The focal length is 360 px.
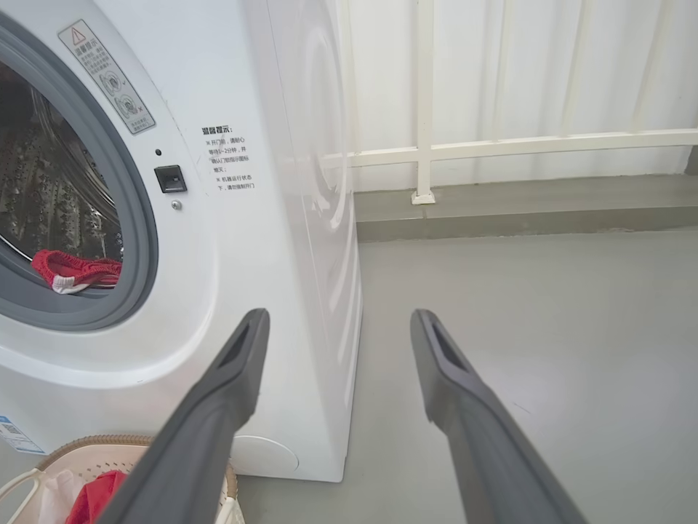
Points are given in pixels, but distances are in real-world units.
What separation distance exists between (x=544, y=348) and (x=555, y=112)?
0.80 metres

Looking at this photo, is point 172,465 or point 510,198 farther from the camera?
point 510,198

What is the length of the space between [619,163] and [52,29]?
1.53m

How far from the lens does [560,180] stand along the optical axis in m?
1.31

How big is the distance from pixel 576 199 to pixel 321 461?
112.7cm

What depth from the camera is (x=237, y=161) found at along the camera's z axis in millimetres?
267

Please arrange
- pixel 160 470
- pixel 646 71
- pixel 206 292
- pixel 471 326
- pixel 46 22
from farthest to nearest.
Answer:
1. pixel 646 71
2. pixel 471 326
3. pixel 206 292
4. pixel 46 22
5. pixel 160 470

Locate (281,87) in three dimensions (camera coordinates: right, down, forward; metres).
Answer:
(-0.053, -0.136, 0.287)

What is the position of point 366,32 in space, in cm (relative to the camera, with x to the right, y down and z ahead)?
(5.2, -67.8, 110.2)

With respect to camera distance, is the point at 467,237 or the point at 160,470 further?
the point at 467,237

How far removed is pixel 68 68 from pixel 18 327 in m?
0.35

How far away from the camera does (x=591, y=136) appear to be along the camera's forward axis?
113.9 centimetres

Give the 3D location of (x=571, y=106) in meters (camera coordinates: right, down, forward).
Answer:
(0.662, -0.462, 1.115)

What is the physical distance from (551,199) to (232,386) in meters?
1.31

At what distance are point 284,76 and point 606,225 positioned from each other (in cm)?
114.5

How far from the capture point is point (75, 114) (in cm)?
27.6

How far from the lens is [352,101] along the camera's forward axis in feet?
3.81

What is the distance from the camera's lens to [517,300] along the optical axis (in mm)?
874

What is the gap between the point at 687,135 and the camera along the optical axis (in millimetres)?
1102

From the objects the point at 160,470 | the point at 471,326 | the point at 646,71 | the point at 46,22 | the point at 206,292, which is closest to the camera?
the point at 160,470

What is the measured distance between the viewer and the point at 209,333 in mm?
359

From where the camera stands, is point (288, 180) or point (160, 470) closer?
point (160, 470)

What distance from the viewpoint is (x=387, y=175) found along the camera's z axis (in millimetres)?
1345
